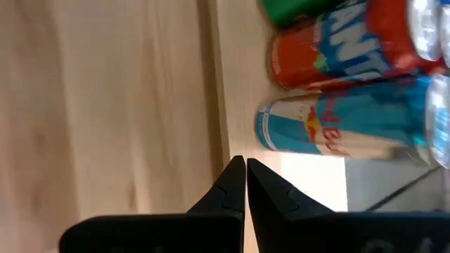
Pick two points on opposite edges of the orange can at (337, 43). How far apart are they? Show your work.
Real size ≈ 11.7 cm
Opposite edges: (269, 54), (419, 32)
Apparent size = √((419 - 269)² + (54 - 32)²) = 152 px
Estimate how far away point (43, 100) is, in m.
0.165
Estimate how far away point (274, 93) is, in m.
0.241
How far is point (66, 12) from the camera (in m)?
0.174
